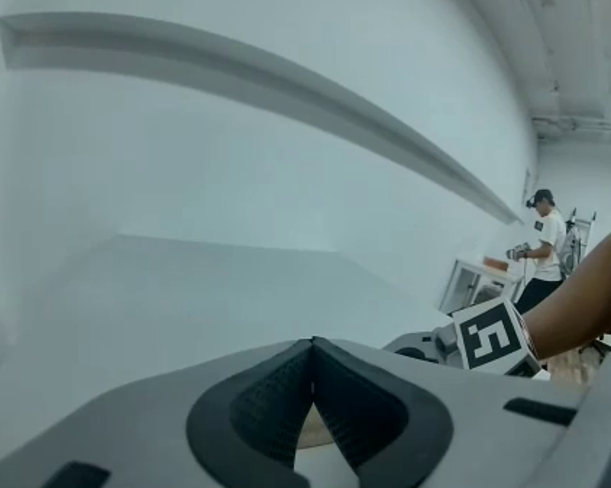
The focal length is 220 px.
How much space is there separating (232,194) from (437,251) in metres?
1.648

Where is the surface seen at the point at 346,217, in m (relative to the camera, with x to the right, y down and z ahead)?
(0.215, -0.135, 1.117)

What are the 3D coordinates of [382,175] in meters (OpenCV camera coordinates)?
(0.434, -0.377, 1.147)

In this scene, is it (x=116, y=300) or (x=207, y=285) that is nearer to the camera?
(x=116, y=300)

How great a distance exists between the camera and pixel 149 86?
558 mm

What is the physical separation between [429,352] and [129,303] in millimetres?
513

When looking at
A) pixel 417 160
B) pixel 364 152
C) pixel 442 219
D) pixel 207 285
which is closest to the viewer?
pixel 207 285

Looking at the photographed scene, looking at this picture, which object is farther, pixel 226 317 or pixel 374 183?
pixel 374 183

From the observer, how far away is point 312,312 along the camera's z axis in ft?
1.732

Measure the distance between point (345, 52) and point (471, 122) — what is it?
117.2cm

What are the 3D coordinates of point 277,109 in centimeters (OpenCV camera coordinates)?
(-11.5, -54.6, 79.0)

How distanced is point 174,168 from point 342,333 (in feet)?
2.505

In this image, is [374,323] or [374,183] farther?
[374,183]

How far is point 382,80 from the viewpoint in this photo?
808 mm

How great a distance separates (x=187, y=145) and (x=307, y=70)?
52.1cm

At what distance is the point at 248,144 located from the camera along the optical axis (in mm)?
789

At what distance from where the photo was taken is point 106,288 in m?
0.373

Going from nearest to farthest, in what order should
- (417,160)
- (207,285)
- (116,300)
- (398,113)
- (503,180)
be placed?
(116,300) < (207,285) < (398,113) < (417,160) < (503,180)

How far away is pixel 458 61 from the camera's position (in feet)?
3.317

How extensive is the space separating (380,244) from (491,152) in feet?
4.691

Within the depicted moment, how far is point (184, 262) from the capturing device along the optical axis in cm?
61.6

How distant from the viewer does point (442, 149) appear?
112.4cm

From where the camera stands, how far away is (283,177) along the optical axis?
897mm
